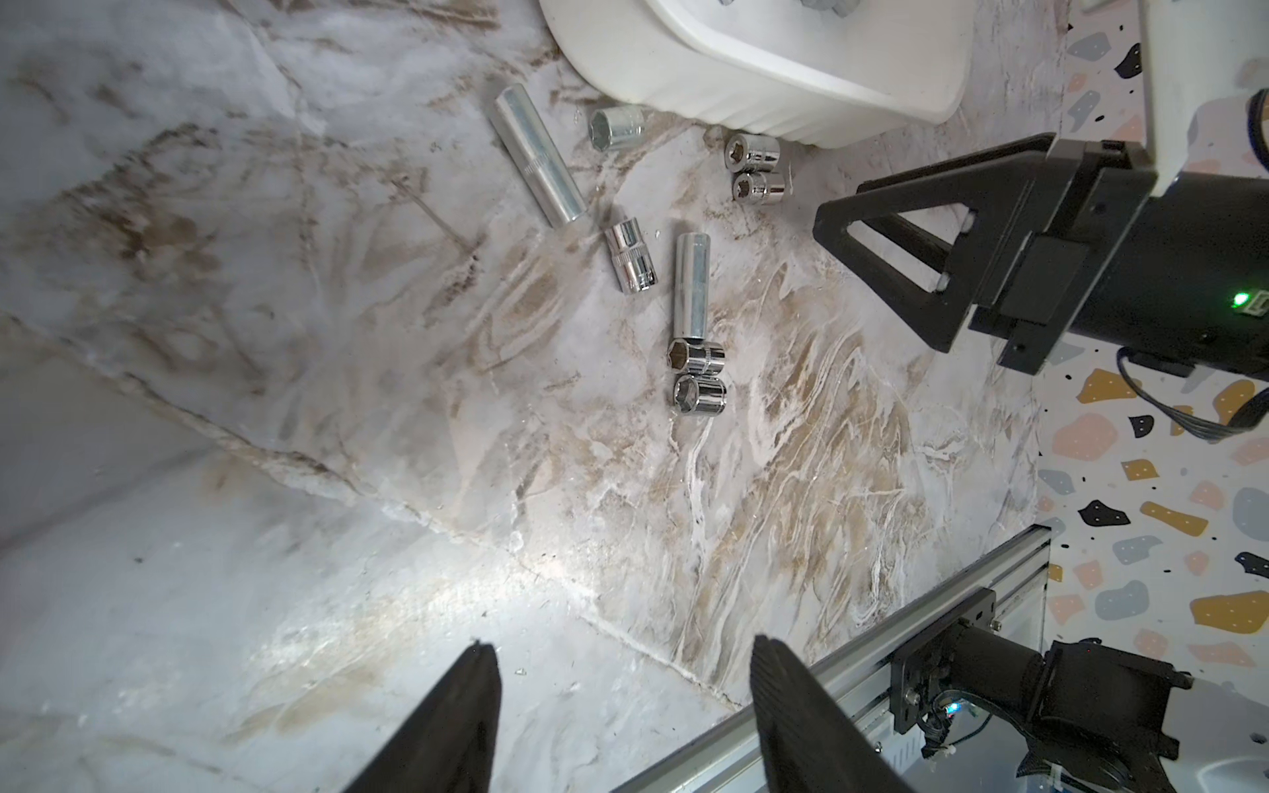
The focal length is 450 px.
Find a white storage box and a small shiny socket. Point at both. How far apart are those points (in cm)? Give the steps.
White storage box: at (773, 67), depth ≈ 16.1 cm
Small shiny socket: at (698, 392), depth ≈ 21.8 cm
Gap across the image ≈ 10.9 cm
Depth gap = 21.8 - 16.1 = 5.7 cm
Total distance = √(gap across the image² + depth gap²) = √(10.9² + 5.7²) = 12.3 cm
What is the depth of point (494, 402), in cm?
18.1
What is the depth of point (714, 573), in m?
0.256
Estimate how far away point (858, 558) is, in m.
0.337
